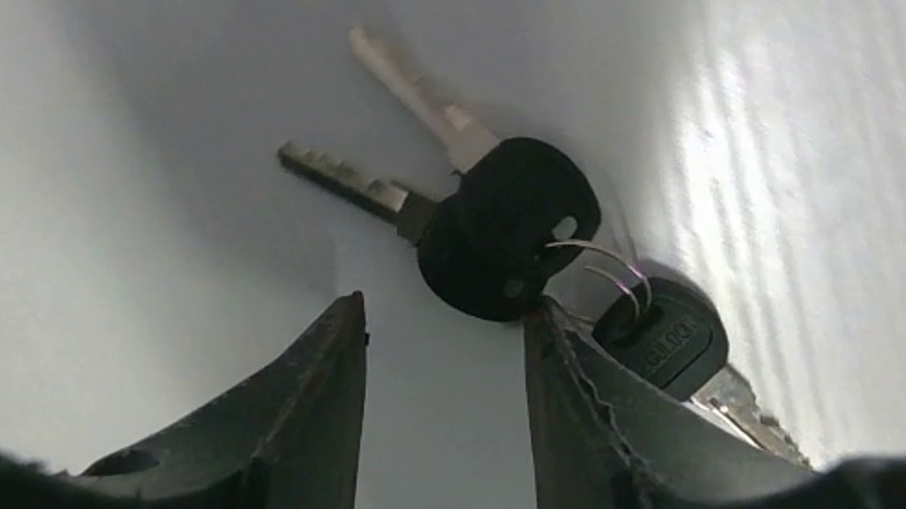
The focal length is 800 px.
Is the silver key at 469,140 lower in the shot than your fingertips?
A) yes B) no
B
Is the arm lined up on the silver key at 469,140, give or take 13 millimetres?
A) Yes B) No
B
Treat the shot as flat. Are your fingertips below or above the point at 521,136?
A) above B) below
B
